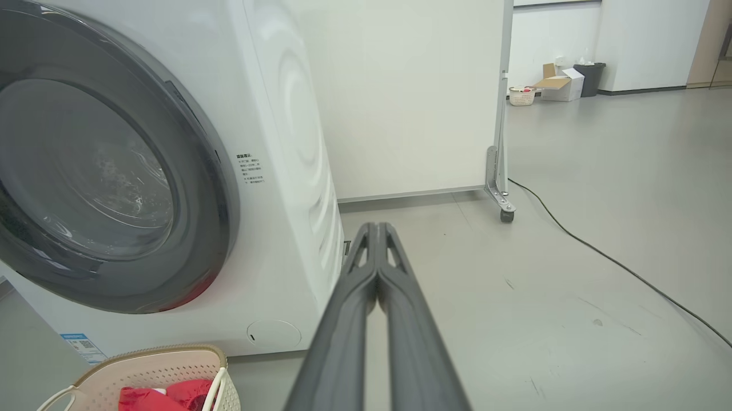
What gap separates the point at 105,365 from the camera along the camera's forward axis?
0.50 m

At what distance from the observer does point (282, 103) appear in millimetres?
465

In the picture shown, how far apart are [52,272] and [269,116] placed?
1.444ft

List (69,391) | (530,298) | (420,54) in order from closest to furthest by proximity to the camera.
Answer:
1. (69,391)
2. (530,298)
3. (420,54)

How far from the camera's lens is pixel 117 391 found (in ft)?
1.70

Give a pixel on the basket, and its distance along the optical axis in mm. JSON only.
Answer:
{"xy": [148, 367], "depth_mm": 521}

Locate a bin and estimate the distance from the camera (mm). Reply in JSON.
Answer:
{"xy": [589, 81], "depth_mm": 2481}

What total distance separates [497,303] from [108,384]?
2.733 ft

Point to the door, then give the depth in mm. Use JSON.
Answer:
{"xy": [91, 172], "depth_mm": 432}

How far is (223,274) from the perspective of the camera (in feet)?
1.65

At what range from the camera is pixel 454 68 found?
863 millimetres

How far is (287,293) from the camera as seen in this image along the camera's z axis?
1.730 feet

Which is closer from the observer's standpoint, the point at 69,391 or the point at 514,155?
the point at 69,391

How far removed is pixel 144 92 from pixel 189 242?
20.5 cm

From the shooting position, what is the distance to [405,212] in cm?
114.7

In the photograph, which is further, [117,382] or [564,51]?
[564,51]

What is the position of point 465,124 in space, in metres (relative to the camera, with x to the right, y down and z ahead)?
(0.344, -0.354, 0.951)

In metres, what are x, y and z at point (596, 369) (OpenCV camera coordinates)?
(0.432, 0.264, 0.503)

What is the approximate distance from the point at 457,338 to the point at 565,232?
21.39 inches

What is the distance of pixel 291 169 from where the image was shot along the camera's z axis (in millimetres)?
468
